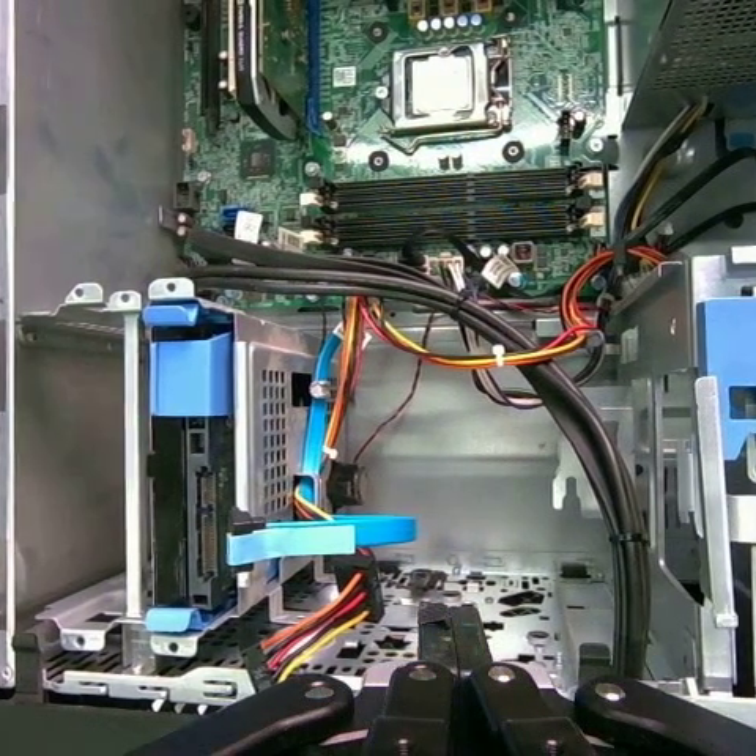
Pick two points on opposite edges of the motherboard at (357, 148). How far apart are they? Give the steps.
True size ≈ 24.4 cm
Endpoints: (183, 148), (613, 148)
Size in the image = 613 - 183 = 430 px
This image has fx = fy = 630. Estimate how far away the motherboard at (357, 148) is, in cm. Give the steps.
Depth = focal length * true size / size in the image = 630 * 24.4 / 430 = 35.7 cm
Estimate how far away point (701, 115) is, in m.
0.312
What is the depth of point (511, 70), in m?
0.335
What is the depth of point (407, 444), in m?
0.359
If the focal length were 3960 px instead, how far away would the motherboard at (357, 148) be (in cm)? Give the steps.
Depth = focal length * true size / size in the image = 3960 * 24.4 / 430 = 224.7 cm
